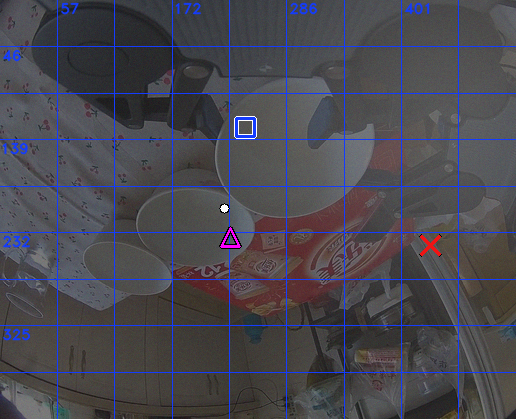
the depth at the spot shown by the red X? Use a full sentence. The estimated depth of the spot shown by the red X from the camera is 64.5 centimeters.
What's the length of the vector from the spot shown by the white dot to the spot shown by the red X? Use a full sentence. Taking depth into account, the spot shown by the white dot and the spot shown by the red X are 71.6 centimeters apart.
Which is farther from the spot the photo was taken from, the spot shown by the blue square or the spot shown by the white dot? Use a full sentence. Comparing the spot shown by the blue square with the spot shown by the white dot, the object at greater depth is the spot shown by the white dot.
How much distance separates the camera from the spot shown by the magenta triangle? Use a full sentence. In this image, the depth of the spot shown by the magenta triangle is roughly 24.5 centimeters.
